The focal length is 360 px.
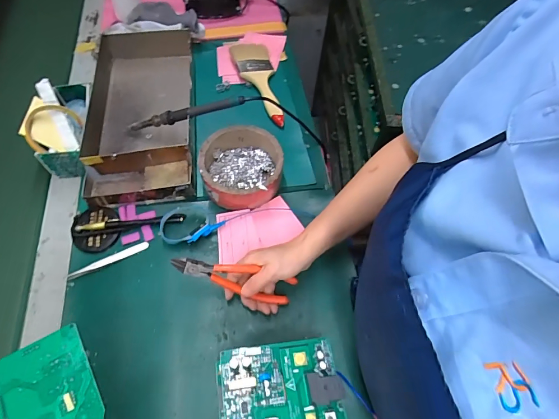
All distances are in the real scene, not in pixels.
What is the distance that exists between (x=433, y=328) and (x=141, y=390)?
1.139 ft

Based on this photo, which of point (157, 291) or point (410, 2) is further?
point (410, 2)

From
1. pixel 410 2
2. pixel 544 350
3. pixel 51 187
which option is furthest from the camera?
pixel 410 2

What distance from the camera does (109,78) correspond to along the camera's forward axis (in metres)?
0.632

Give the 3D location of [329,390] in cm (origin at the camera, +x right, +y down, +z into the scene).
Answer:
(4.4, 16.7, 35.7)

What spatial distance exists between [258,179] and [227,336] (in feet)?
0.746

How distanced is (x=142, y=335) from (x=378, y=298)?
1.034 ft

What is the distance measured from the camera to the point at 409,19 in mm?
866

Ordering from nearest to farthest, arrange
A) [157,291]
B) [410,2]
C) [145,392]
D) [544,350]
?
[544,350] → [145,392] → [157,291] → [410,2]

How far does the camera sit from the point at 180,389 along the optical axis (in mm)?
432

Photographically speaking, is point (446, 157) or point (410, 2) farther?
point (410, 2)

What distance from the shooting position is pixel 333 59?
1.192m

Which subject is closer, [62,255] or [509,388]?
[509,388]

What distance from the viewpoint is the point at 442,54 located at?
2.658 feet

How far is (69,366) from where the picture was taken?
0.277 metres

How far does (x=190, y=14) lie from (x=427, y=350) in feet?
2.253

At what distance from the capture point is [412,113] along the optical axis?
379 millimetres

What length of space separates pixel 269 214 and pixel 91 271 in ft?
0.844

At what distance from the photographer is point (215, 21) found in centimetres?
72.2

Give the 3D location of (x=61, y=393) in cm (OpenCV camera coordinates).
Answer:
(-16.3, 13.7, 26.7)

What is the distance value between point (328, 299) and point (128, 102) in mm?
475

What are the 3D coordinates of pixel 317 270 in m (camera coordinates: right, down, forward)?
(0.047, 0.077, 0.481)

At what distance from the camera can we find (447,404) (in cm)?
21.4
